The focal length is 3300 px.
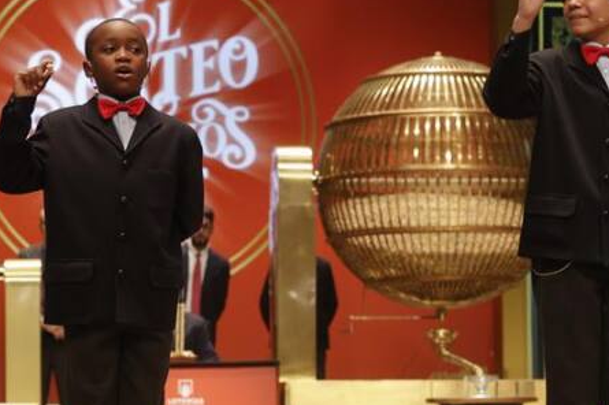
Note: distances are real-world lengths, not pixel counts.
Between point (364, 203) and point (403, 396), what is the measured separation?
3.48ft

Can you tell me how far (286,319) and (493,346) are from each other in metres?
6.18

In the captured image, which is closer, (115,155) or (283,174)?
(115,155)

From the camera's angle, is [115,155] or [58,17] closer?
[115,155]

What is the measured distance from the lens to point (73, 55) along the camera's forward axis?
21996mm

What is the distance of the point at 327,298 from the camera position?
65.8 feet

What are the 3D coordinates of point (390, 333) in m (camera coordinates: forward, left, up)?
(21.93, -0.57, -0.87)

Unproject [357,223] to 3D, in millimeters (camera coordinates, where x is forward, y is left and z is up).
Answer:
(15549, -251, -100)

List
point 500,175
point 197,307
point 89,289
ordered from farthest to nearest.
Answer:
1. point 197,307
2. point 500,175
3. point 89,289

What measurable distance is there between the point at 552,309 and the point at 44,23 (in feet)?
46.0

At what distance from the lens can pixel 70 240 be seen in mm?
7950

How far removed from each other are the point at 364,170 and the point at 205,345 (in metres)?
2.56

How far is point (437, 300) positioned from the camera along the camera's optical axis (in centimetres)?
1580

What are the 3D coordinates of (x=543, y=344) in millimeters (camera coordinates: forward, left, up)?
(8224, -597, -353)

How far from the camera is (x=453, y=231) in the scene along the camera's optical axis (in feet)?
49.9

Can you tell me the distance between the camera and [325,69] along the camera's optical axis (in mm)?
22154

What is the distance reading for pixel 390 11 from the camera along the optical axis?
2220 centimetres

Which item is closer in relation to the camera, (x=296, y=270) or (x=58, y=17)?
(x=296, y=270)

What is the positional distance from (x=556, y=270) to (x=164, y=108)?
46.0ft

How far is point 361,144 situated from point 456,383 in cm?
126

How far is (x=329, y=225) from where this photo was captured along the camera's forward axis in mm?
16047

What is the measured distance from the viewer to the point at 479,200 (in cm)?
1520

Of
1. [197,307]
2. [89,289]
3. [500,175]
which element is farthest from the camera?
[197,307]
